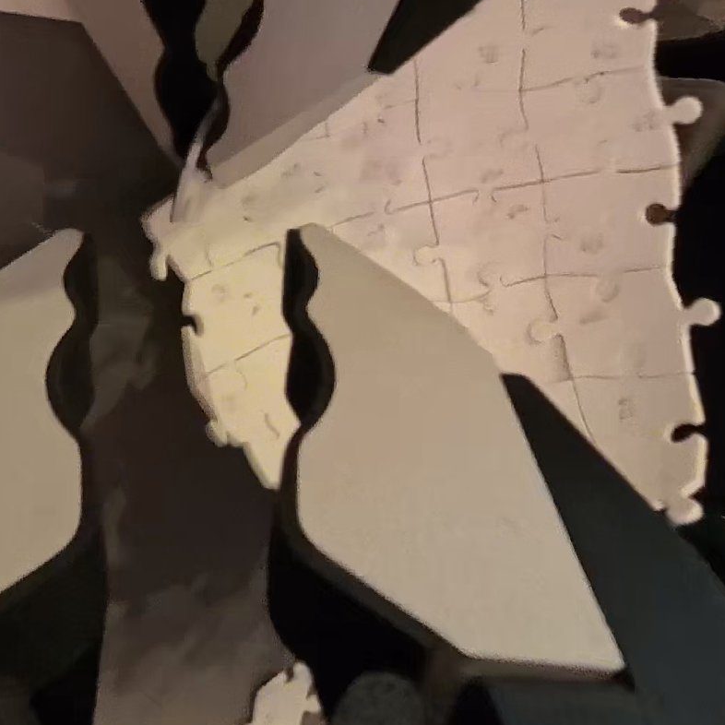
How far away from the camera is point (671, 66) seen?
58.2 centimetres

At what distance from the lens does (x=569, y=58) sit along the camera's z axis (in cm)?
18.1

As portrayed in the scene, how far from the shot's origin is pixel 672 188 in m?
0.190

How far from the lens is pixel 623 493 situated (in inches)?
3.39

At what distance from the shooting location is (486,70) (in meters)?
0.183
